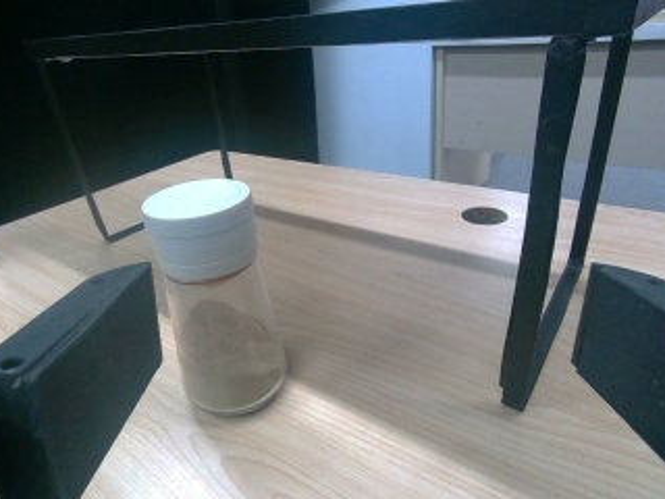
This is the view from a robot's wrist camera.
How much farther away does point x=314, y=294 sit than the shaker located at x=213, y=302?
188mm
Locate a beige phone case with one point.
I can't tell, because I don't see any beige phone case.
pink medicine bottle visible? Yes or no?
no
